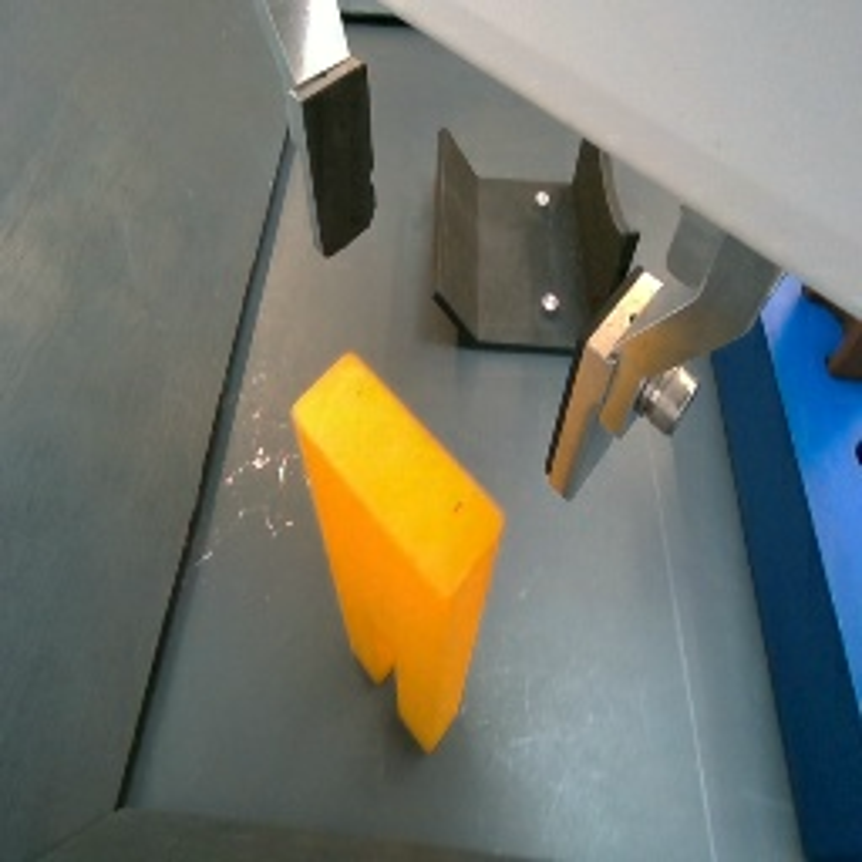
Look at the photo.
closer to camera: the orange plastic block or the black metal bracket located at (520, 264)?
orange plastic block
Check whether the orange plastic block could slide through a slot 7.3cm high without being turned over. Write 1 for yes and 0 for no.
0
